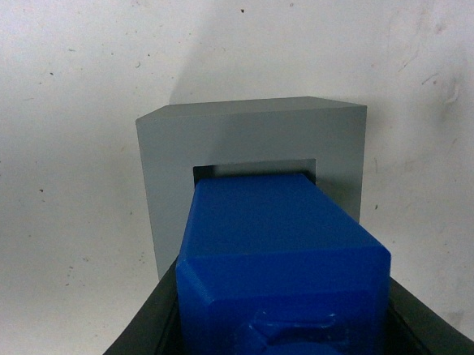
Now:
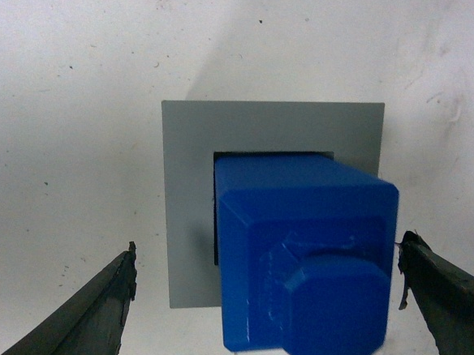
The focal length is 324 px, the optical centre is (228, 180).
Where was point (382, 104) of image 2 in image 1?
[365, 107]
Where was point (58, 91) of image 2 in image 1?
[41, 98]
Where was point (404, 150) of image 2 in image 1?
[399, 135]
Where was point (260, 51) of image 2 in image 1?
[244, 43]
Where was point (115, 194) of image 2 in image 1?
[109, 197]
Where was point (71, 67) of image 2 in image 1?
[51, 74]
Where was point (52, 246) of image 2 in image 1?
[54, 249]
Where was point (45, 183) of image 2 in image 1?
[41, 190]
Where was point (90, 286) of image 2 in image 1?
on the gripper
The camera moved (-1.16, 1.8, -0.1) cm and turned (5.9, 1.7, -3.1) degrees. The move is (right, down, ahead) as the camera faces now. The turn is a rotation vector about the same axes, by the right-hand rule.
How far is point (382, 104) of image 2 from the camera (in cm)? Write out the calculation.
Same point in image 1: (365, 107)
Lens distortion: small
With the camera's turn undone = (365, 107) rotated by (-5.9, -1.7, 3.1) degrees = (354, 149)
Disparity in y = 149 - 104 = 45 px
Pixels from centre = 149 - 180 = -31 px
Depth = (focal length · move down - pixels from centre · move ahead) / disparity = (324 · 1.8 - (-31) · (-0.1)) / 45 = (583.2 - 3.1) / 45 = 580.1 / 45 = 12.9 cm
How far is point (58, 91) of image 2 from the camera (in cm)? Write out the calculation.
Same point in image 1: (41, 98)
Lens distortion: small
With the camera's turn undone = (41, 98) rotated by (-5.9, -1.7, 3.1) degrees = (36, 121)
Disparity in y = 121 - 91 = 30 px
Pixels from centre = 121 - 180 = -59 px
Depth = (focal length · move down - pixels from centre · move ahead) / disparity = (324 · 1.8 - (-59) · (-0.1)) / 30 = (583.2 - 5.9) / 30 = 577.3 / 30 = 19.2 cm
